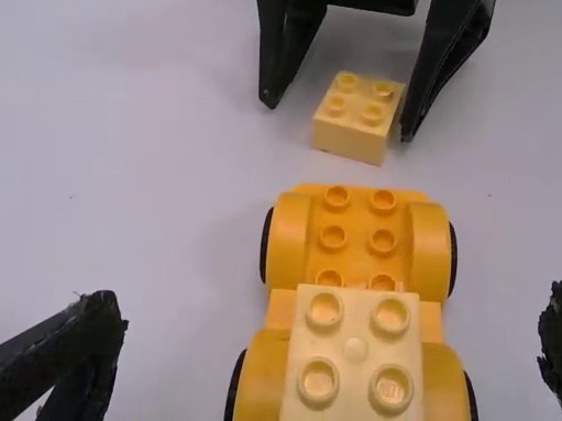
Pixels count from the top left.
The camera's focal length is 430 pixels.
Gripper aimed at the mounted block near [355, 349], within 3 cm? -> Yes
